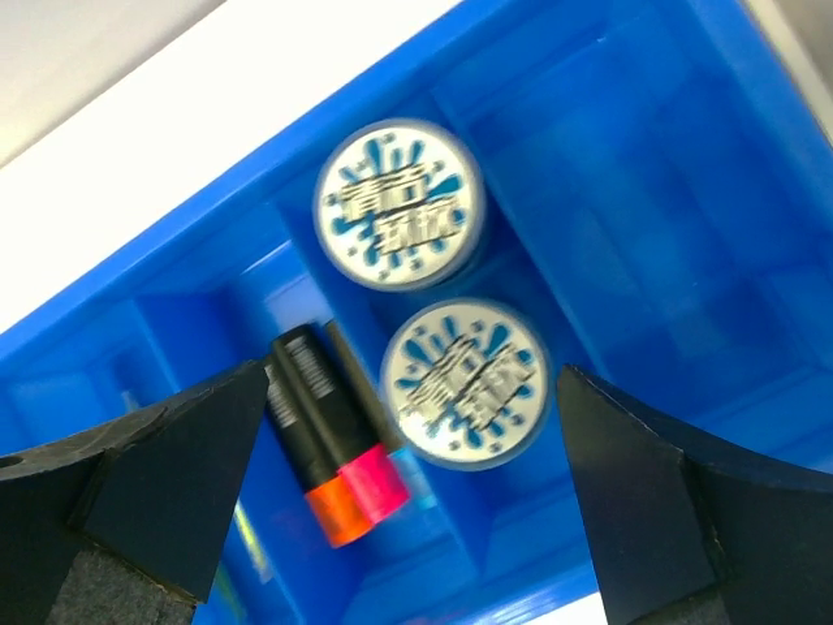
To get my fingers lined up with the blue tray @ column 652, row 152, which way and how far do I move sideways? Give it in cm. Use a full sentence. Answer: The lateral move that lines the hand up with the blue tray @ column 652, row 152 is 11 cm to the right.
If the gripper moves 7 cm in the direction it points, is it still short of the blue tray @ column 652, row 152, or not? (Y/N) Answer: Y
